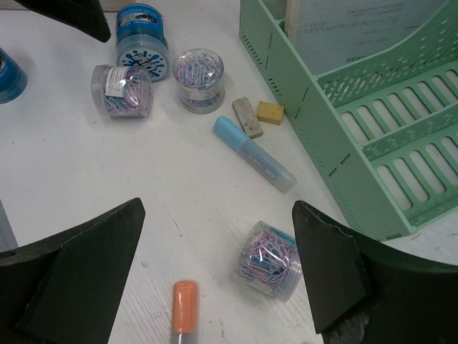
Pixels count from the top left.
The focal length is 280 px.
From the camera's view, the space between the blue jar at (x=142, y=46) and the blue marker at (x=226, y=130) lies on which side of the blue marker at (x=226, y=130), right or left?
left
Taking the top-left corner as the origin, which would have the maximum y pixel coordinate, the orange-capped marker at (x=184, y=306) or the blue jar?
the orange-capped marker
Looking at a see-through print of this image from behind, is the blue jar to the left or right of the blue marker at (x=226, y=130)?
right
